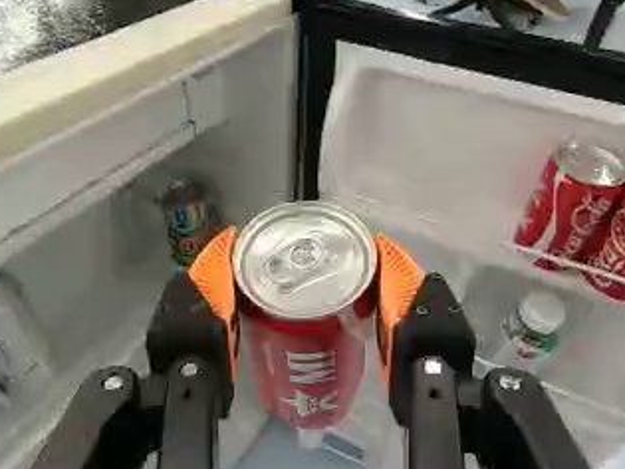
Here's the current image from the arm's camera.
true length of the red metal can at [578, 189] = 94 mm
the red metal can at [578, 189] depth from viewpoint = 358 mm
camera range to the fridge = 482 mm
